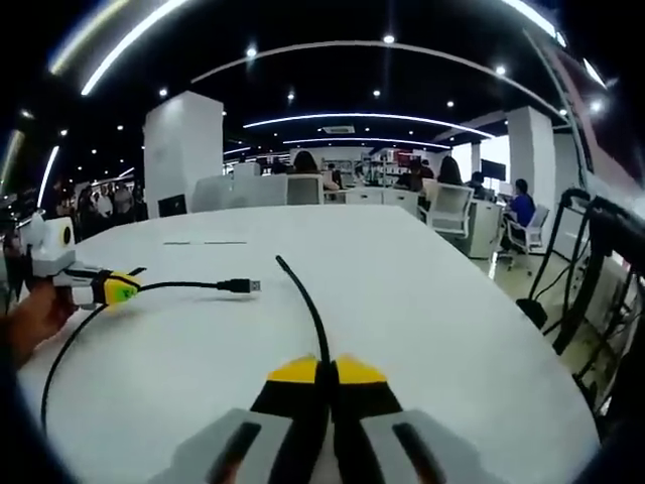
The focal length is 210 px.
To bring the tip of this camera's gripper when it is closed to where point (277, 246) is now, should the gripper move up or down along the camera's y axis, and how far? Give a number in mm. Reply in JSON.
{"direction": "up", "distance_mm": 72}

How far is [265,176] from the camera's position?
1.12 m

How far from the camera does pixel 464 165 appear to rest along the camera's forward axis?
197.73 inches

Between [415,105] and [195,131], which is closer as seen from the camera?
[195,131]

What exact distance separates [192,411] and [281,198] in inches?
43.77

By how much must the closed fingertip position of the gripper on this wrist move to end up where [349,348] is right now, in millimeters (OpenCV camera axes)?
(9, 22, 35)

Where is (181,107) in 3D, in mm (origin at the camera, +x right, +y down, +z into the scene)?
(-2006, -2071, 1901)

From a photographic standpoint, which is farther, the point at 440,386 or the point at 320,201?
the point at 320,201

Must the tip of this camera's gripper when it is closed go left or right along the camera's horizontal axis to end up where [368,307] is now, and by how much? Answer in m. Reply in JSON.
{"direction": "right", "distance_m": 0.035}

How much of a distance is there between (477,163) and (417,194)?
472.5 cm

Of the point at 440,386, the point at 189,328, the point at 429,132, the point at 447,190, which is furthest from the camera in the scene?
the point at 429,132

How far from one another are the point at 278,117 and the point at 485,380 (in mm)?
5633

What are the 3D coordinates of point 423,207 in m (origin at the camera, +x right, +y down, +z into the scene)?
(1.055, -0.509, 2.044)

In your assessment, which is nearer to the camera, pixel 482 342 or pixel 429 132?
pixel 482 342

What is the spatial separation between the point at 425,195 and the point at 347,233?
192.9 centimetres

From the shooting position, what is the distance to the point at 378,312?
0.21 m

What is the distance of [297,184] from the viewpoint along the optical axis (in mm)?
1665

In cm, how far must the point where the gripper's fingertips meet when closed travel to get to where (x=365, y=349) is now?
4.5

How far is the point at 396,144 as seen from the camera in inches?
213.36

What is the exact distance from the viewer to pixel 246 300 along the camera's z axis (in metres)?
0.23

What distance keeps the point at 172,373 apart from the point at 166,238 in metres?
0.59

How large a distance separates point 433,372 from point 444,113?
5803 millimetres

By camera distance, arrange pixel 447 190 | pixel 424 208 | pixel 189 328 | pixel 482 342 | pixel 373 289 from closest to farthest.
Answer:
pixel 482 342 → pixel 189 328 → pixel 373 289 → pixel 447 190 → pixel 424 208

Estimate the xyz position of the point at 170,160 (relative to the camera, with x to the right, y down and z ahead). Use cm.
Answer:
(-221.2, -135.2, 221.7)

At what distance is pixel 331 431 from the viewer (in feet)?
0.30

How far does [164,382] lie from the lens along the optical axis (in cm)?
10.8

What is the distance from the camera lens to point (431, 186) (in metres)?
1.86
